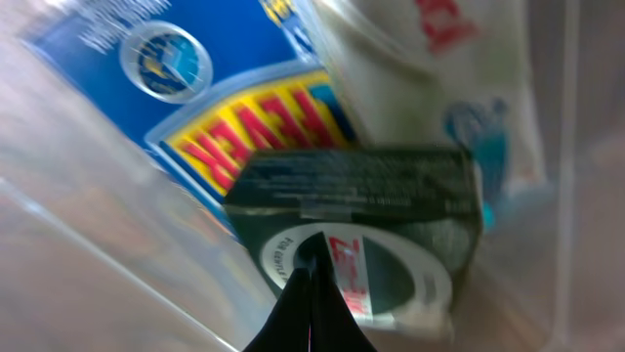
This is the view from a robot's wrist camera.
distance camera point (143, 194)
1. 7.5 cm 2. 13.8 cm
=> 2. 13.8 cm
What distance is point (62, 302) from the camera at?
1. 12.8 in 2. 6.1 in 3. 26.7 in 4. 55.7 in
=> 2. 6.1 in
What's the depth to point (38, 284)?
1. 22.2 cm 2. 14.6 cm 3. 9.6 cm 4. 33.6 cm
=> 2. 14.6 cm
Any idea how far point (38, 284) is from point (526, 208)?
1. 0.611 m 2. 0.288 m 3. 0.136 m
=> 2. 0.288 m
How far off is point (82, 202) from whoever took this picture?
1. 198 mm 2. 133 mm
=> 2. 133 mm
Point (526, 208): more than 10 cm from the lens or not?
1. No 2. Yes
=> 2. Yes
